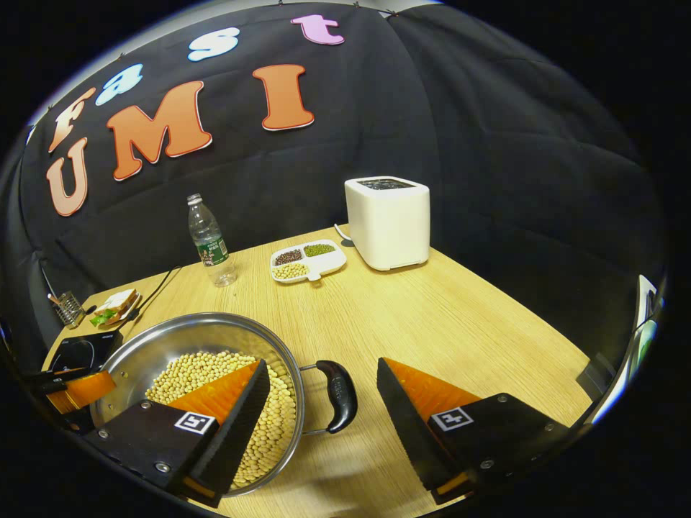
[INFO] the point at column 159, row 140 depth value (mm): 407
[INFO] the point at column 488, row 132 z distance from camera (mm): 543
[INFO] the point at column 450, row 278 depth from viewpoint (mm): 343
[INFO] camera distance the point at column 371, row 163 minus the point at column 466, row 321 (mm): 433
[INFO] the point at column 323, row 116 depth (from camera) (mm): 574
